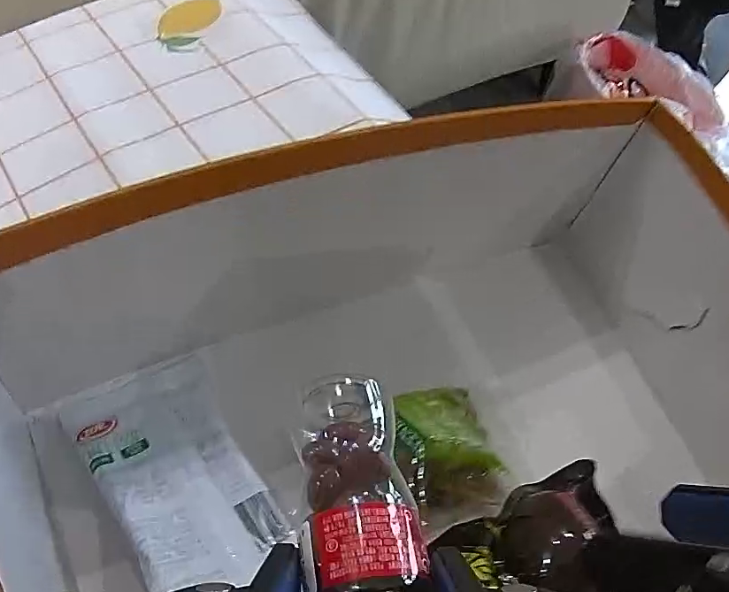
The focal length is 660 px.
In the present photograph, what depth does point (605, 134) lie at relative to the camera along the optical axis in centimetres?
28.0

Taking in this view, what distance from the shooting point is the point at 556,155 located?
0.277 metres

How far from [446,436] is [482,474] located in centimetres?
2.1

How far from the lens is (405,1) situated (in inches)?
25.99

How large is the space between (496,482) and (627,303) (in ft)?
0.450

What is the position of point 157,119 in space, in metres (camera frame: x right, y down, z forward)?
(-0.118, -0.105, 0.361)

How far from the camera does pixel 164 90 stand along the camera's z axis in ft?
1.233

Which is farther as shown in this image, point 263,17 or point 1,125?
point 263,17

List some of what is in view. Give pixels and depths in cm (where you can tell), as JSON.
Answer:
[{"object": "white packet", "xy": [165, 477], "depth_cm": 22.3}, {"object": "green packet", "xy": [445, 427], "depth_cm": 25.1}, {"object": "dark crinkled packet", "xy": [555, 524]}]

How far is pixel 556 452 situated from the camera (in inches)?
11.61

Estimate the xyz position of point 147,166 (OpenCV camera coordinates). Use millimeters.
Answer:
(-116, -72, 339)

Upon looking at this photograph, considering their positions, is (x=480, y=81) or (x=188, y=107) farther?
(x=480, y=81)

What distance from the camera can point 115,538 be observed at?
0.233 metres

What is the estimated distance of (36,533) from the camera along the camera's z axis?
0.195 metres

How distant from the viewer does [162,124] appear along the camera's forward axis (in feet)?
1.179

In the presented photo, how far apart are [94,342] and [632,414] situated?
0.842 feet

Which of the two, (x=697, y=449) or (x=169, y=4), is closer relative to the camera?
(x=697, y=449)

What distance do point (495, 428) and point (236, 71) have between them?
0.268 m
